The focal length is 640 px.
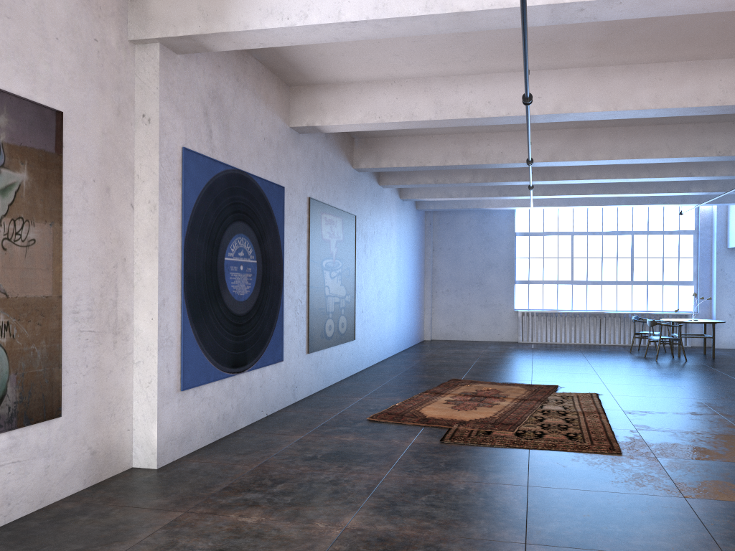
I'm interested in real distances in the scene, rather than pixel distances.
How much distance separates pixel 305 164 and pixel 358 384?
3389 millimetres

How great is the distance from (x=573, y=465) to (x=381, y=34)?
12.7 feet

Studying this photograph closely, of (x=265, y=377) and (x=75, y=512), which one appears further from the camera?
(x=265, y=377)

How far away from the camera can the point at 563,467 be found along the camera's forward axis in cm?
531

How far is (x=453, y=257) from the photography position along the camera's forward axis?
17700 millimetres

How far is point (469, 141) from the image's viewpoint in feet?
33.6

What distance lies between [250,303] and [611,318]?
39.8 ft

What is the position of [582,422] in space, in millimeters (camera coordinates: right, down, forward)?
(2063, 1466, 6973)

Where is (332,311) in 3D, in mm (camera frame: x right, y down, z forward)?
(-933, 326, 9590)

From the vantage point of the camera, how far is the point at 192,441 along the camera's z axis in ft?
18.7

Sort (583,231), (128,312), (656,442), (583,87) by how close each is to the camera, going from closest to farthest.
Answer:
(128,312) → (656,442) → (583,87) → (583,231)

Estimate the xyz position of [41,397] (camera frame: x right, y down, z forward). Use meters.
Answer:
(-2.36, 0.72, 4.24)

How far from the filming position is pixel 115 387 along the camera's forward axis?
5006 mm

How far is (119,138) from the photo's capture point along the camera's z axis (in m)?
5.02

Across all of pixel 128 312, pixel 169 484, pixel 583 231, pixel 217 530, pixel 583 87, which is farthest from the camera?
pixel 583 231

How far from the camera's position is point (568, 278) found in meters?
17.2

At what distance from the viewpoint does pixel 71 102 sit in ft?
14.8

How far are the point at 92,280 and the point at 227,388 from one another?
2.01 m

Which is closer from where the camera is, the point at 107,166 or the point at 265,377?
the point at 107,166

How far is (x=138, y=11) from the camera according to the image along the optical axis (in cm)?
509

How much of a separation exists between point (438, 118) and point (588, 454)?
13.5ft

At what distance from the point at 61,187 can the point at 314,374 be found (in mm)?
4972

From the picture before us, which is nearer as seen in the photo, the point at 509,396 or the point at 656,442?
the point at 656,442
